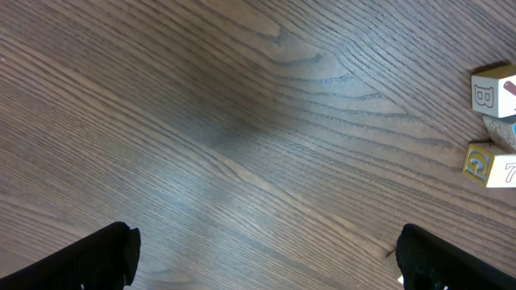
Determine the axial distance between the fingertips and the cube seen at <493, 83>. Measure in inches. 4.9
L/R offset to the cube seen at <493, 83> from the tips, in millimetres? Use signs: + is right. 175
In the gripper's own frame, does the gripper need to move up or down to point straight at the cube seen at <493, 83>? up
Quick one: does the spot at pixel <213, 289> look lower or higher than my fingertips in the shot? lower
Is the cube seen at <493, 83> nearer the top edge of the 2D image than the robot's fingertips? yes
